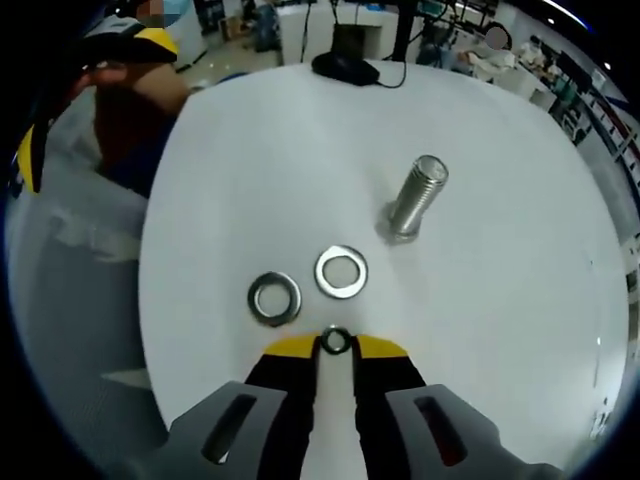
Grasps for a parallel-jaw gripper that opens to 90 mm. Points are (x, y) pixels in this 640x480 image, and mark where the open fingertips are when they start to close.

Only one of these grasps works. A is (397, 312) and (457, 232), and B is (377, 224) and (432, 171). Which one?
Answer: B

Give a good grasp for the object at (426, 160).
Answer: [[378, 164], [451, 240]]

